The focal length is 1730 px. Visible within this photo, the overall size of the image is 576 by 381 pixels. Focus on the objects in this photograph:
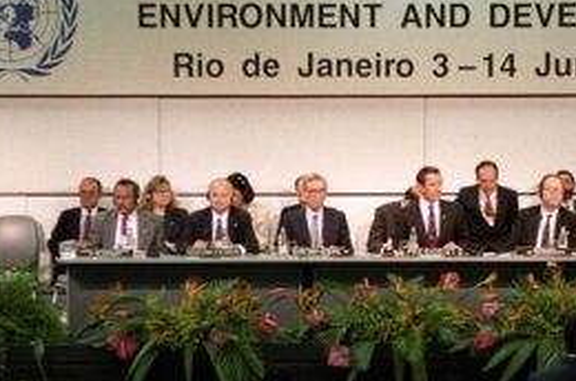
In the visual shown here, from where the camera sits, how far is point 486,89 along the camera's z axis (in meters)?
13.5

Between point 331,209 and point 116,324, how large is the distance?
3366mm

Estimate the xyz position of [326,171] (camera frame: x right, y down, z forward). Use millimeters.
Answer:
(308, -149, 13758)

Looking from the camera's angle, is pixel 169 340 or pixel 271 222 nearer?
pixel 169 340

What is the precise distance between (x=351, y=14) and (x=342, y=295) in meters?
4.08

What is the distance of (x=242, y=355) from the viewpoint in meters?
9.50

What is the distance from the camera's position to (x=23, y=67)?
1374 cm

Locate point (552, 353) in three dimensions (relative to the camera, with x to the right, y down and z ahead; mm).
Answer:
(1425, 877, 9254)

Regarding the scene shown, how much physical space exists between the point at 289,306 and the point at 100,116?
409cm

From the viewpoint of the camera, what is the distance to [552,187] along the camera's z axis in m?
12.2

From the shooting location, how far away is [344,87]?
1360 cm

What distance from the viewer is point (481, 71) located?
44.4 ft

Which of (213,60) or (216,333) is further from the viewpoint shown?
(213,60)

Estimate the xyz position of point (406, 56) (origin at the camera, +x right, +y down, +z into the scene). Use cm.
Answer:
(93, -105, 1353)

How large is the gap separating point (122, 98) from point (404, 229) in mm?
2636

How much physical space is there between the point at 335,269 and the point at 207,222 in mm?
2412

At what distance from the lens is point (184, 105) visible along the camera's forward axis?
45.3ft

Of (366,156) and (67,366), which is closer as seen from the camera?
(67,366)

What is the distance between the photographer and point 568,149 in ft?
44.7

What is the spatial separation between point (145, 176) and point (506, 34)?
10.1ft

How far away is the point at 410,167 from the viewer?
13765 millimetres
